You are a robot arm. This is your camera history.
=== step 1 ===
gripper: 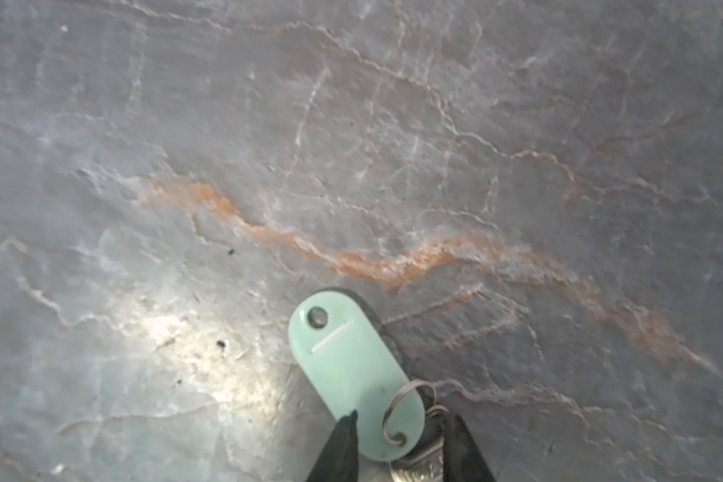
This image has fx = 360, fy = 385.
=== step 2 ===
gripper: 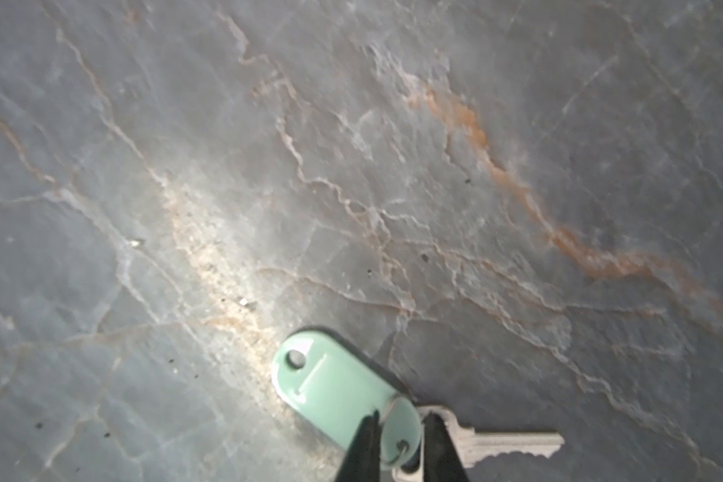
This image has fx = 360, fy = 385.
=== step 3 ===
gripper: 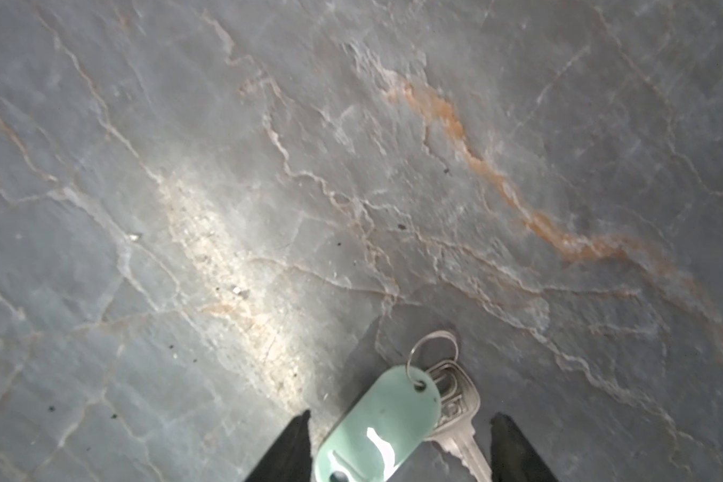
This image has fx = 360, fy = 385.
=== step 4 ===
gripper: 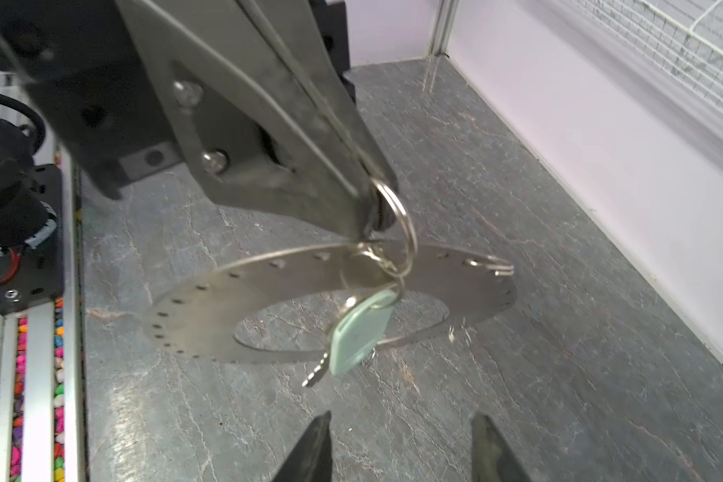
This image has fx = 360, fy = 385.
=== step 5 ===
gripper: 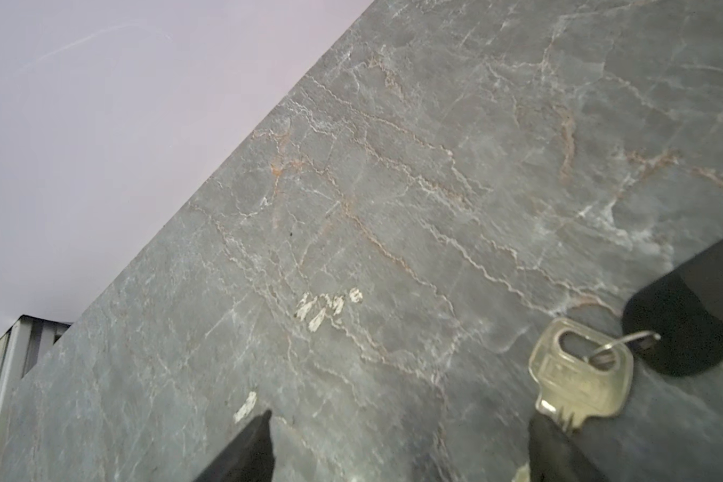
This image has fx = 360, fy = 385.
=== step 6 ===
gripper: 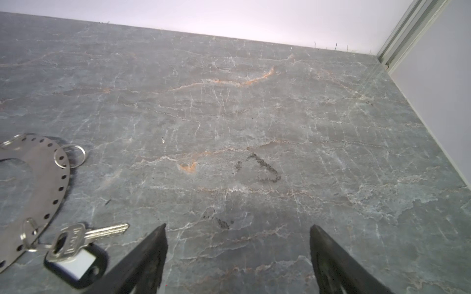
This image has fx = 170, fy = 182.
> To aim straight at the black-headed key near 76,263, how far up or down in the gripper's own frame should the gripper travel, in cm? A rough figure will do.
5 down
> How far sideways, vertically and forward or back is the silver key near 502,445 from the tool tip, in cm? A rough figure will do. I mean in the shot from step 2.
3 to the right, then 2 down, then 1 forward
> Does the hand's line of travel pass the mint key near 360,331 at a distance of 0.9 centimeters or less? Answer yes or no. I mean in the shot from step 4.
no
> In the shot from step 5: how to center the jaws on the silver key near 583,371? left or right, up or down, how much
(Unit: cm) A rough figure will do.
5 to the right, then 1 up
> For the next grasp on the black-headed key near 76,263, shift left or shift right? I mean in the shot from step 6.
left
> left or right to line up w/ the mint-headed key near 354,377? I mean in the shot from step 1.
left
